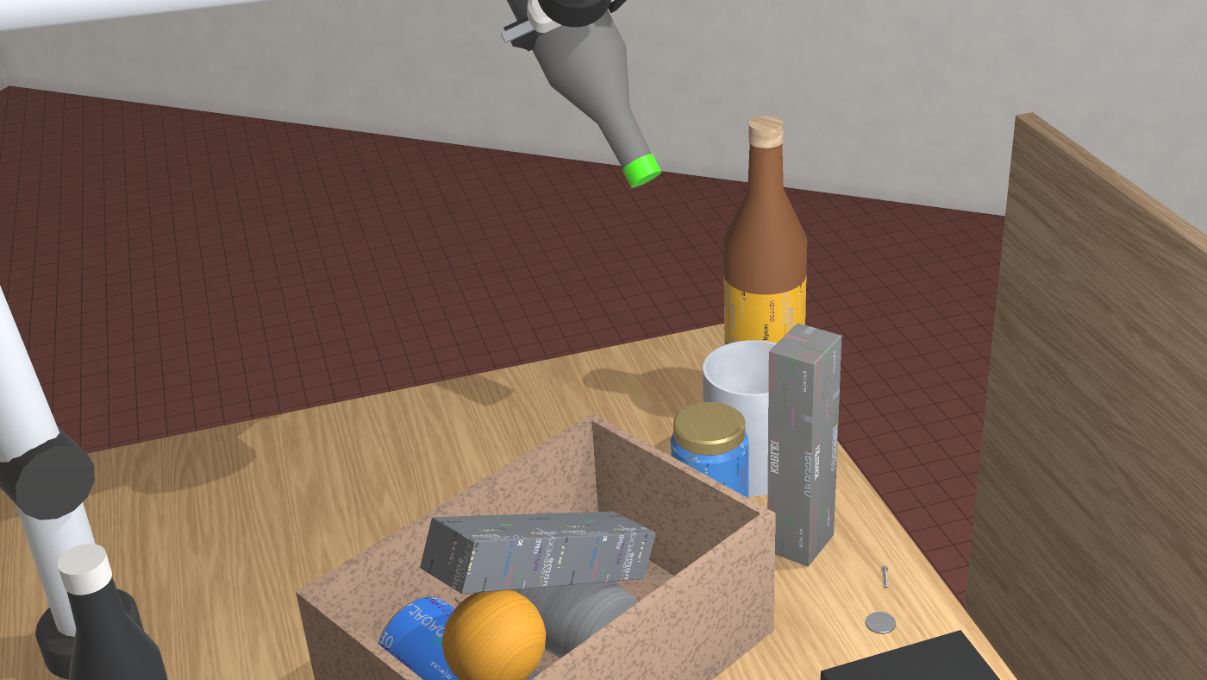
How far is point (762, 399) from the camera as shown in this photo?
1.27 m

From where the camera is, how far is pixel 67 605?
45.25 inches

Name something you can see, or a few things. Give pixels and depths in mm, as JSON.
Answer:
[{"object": "box", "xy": [535, 550], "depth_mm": 1032}]

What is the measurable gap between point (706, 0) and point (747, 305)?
218.2 centimetres

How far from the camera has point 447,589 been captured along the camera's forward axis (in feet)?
3.86

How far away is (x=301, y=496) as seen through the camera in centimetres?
136.3

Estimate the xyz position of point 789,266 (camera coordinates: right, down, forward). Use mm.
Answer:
(167, -66, 1324)

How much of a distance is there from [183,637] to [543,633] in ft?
1.18

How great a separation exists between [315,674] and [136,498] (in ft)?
1.17

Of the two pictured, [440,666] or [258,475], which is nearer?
[440,666]

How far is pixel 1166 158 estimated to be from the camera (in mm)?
3168

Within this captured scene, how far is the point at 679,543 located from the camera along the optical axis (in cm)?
121.3

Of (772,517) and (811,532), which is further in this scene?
(811,532)

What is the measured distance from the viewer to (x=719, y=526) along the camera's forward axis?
3.819 feet

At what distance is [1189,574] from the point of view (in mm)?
1425

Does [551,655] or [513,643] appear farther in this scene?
[551,655]

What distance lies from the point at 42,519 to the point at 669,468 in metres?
0.48

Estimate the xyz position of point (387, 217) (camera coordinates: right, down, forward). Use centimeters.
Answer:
(-51.7, -29.2, 353.4)
